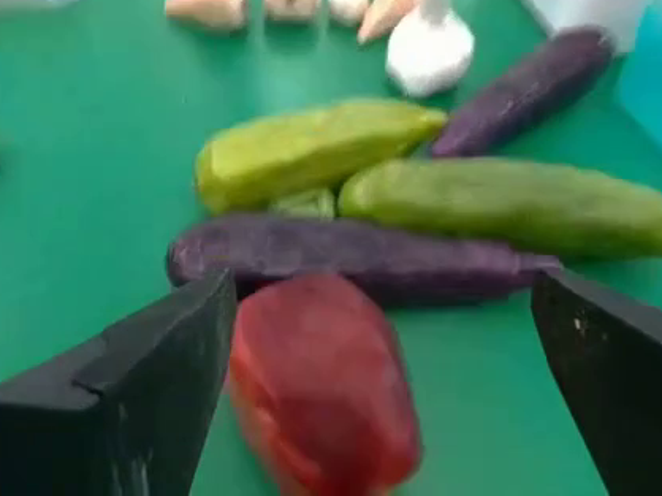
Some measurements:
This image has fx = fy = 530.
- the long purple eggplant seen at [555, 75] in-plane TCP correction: 4.6 in to the right / 0.9 in up
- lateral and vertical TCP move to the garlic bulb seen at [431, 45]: 1.9 in to the right / 1.4 in up
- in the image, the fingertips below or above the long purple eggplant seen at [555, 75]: below
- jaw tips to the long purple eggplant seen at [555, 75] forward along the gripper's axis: 8.5 in
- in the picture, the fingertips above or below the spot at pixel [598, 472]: above
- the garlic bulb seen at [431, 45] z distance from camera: 12.8 in
